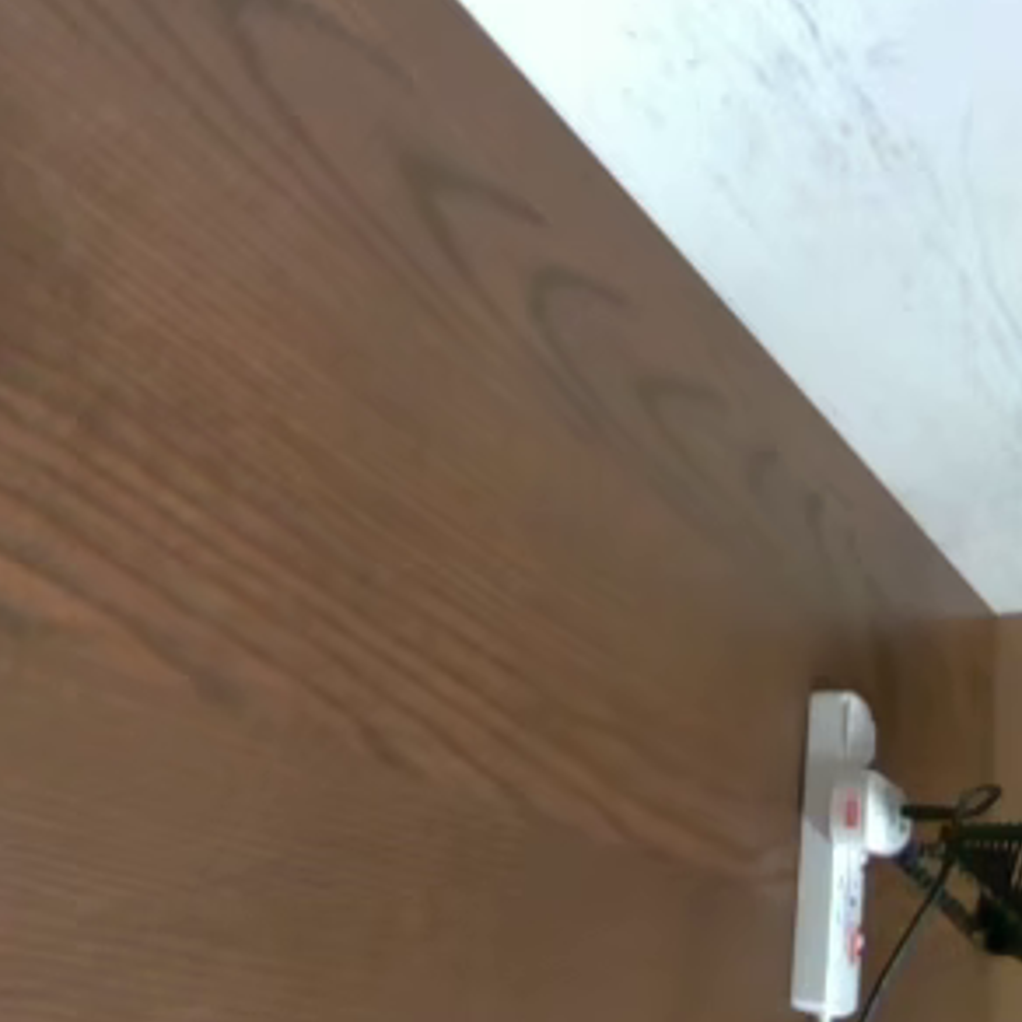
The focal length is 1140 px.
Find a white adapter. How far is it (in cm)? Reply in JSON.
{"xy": [855, 824], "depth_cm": 72.1}
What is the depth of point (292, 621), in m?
0.422
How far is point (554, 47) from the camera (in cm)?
56.4
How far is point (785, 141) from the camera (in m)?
0.603
